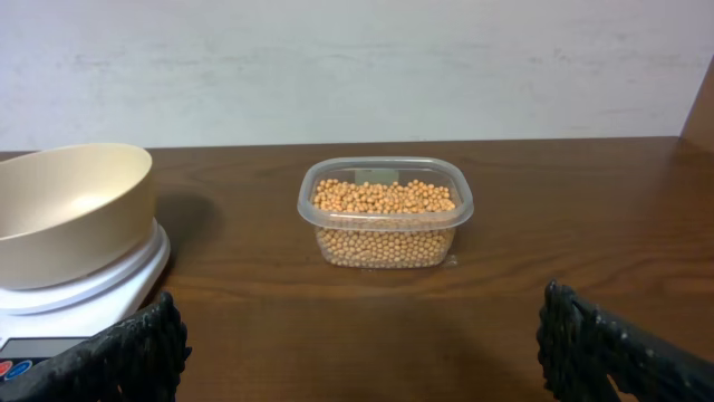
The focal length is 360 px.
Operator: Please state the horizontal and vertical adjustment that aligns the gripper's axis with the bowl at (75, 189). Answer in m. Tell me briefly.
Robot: Shift 0.292 metres to the left and 0.075 metres down.
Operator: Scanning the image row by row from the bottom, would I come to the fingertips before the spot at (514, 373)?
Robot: No.
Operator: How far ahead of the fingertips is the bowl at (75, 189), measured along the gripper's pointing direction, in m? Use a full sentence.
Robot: Only counting the approach direction, the bowl at (75, 189) is forward of the fingertip plane by 0.271 metres.
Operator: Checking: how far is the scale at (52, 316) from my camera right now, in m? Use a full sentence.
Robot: Along the camera's viewing axis, the scale is 0.283 metres out.
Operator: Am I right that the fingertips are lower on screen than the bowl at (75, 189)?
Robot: Yes.
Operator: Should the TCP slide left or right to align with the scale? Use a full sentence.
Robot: Relative to the end effector, the scale falls on the left.
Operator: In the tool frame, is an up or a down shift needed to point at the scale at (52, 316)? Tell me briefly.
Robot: It's down.
